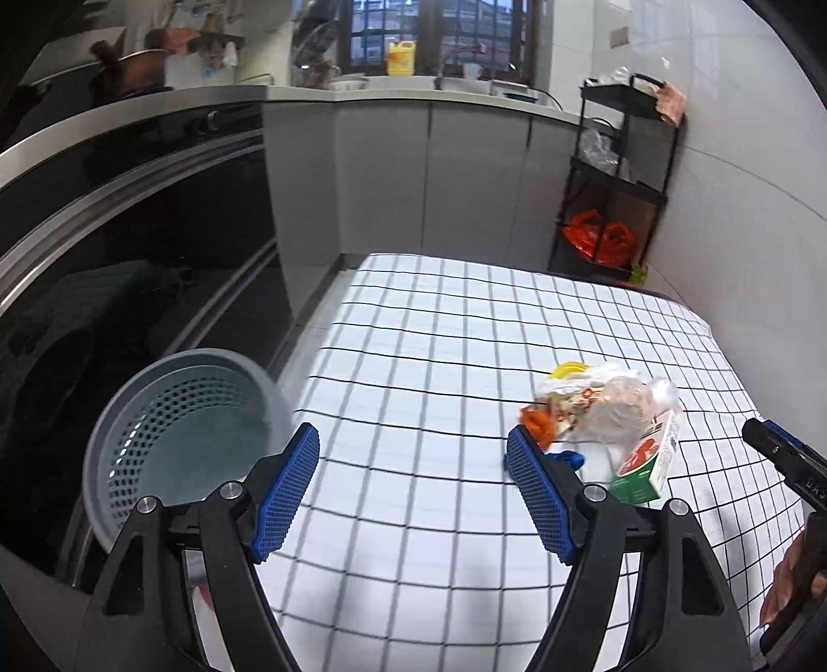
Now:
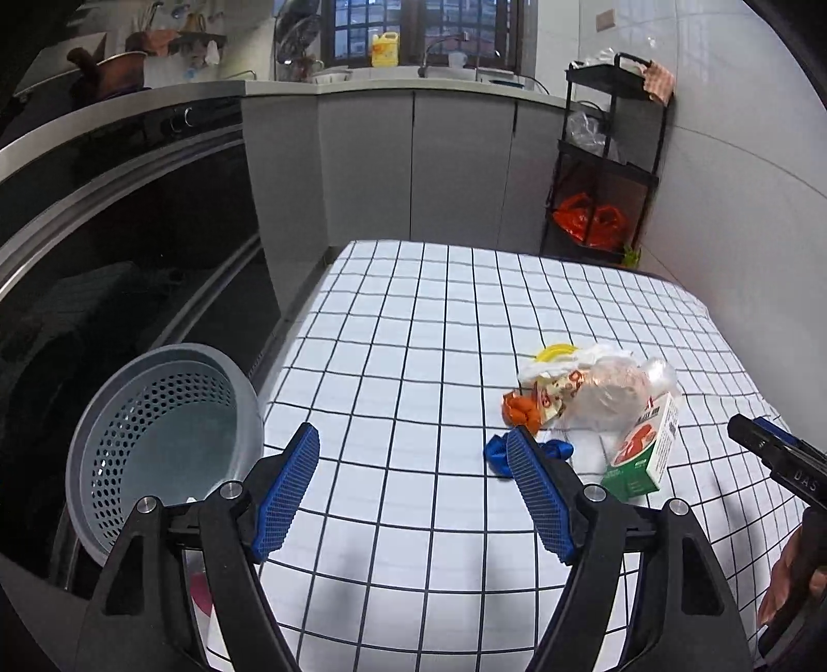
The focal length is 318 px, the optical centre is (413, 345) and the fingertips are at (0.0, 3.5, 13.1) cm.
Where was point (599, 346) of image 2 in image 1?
[608, 365]
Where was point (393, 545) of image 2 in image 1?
[419, 546]
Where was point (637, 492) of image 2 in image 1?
[640, 500]
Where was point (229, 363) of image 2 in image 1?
[258, 369]
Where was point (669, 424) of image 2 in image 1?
[670, 438]
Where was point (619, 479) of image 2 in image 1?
[624, 488]
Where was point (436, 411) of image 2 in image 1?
[458, 422]
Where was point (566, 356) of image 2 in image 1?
[579, 374]
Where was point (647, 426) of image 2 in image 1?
[650, 440]
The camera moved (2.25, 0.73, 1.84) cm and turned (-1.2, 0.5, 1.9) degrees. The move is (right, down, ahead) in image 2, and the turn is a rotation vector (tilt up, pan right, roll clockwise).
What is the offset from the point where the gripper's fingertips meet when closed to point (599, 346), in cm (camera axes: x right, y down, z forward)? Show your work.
In image 1: (608, 365)
Lens distortion: too large to triangulate
Depth ≈ 27.8 cm
Right of the camera ≈ 18.5 cm
Down from the camera ≈ 0.1 cm
Offset = (right, down, depth) − fingertips = (18.5, 0.1, 27.8) − (0.0, 3.5, 13.1) = (18.5, -3.4, 14.7) cm
Is that point where the fingertips would close? no
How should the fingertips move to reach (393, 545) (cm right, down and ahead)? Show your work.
In image 1: (419, 546)
Lens distortion: too large to triangulate
Depth ≈ 19.1 cm
Right of the camera ≈ -1.4 cm
Down from the camera ≈ 14.0 cm
Offset = (right, down, depth) − fingertips = (-1.4, 14.0, 19.1) − (0.0, 3.5, 13.1) = (-1.4, 10.5, 6.0) cm
Is that point where the fingertips would close? no
